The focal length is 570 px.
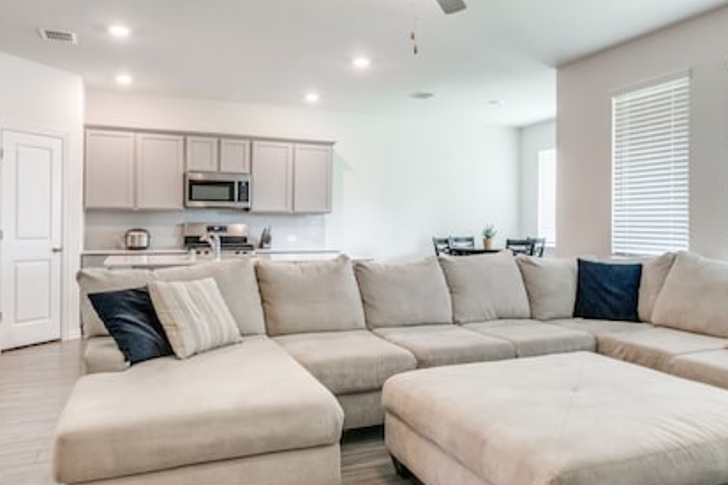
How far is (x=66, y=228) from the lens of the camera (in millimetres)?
5922

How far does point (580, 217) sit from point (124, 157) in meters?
4.92

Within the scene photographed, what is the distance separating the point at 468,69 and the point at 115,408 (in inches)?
183

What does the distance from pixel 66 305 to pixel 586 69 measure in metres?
5.61

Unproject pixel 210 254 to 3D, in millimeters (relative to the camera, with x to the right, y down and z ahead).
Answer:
(-1732, 137, 6606)

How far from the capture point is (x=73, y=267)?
236 inches

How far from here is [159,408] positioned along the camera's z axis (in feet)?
6.89

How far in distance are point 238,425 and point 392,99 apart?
18.3 feet

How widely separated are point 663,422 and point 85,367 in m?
2.48

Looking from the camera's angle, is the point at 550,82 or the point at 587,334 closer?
the point at 587,334

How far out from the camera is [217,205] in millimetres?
6778

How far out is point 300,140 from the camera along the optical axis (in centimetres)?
719

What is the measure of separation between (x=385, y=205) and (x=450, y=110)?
1.59 m

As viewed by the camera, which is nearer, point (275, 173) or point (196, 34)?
point (196, 34)

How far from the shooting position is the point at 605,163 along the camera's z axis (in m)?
5.04

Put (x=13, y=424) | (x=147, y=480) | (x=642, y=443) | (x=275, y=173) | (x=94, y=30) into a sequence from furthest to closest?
(x=275, y=173), (x=94, y=30), (x=13, y=424), (x=147, y=480), (x=642, y=443)

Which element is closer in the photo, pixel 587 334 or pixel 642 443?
pixel 642 443

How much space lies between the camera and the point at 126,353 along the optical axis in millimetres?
2772

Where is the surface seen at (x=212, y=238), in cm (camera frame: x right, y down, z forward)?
(-177, -5, 684)

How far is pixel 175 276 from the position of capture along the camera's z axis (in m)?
3.35

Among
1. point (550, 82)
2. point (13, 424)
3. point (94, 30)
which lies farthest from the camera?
point (550, 82)

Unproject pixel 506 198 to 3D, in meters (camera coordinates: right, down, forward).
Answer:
(2.23, -0.69, 8.70)

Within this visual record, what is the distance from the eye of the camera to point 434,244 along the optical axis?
8076 mm
